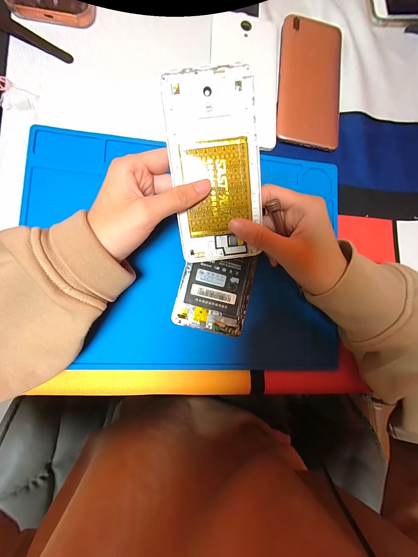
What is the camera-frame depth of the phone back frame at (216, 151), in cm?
19.1
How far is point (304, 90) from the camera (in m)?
0.264
